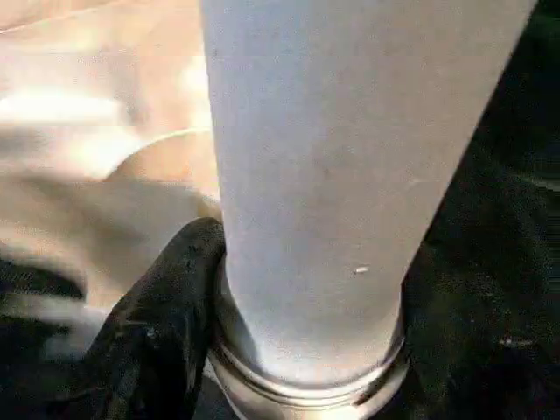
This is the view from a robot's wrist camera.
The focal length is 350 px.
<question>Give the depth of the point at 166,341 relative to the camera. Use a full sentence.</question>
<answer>The image puts the point at 166,341 at a depth of 6.9 cm.</answer>
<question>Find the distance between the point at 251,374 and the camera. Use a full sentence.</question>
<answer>In camera coordinates, the point at 251,374 has a depth of 8.4 cm.</answer>
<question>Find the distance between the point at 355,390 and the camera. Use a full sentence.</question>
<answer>Relative to the camera, the point at 355,390 sits at a depth of 8.2 cm.</answer>
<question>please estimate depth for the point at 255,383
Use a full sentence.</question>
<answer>Relative to the camera, the point at 255,383 sits at a depth of 8.4 cm.</answer>
